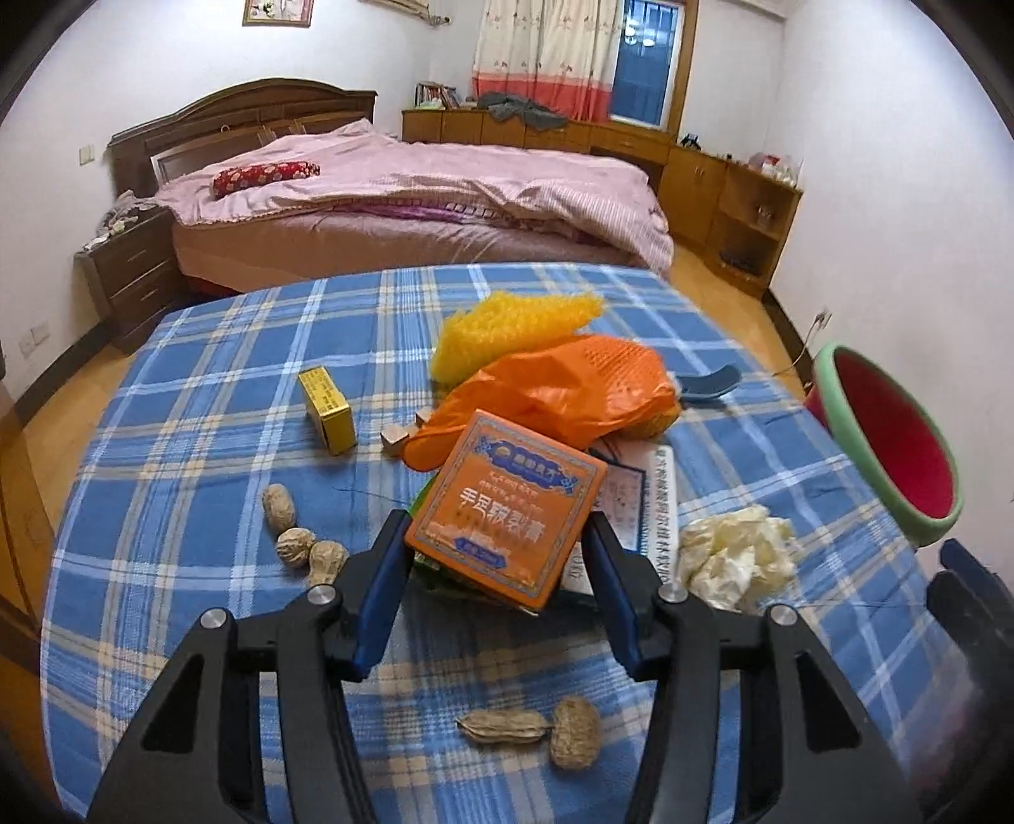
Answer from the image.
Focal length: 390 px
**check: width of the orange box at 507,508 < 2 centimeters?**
No

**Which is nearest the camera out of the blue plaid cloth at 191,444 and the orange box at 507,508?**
The orange box

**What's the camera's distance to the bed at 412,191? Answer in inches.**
Roughly 32.9 inches

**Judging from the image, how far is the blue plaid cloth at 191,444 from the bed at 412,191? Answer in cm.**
Roughly 88.0 centimeters

